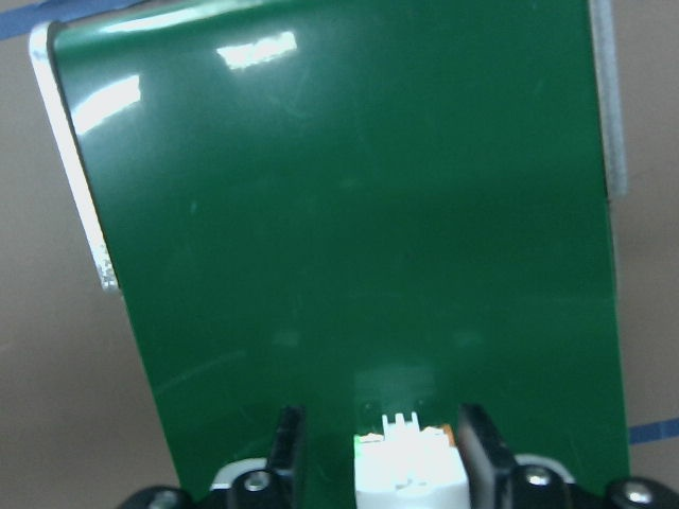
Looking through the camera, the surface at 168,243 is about 14.8 cm away.
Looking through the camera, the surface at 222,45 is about 13.5 cm away.
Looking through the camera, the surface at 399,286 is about 14.9 cm away.
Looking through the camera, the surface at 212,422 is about 16.0 cm away.
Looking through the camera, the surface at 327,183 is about 14.3 cm away.
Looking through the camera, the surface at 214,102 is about 13.8 cm away.
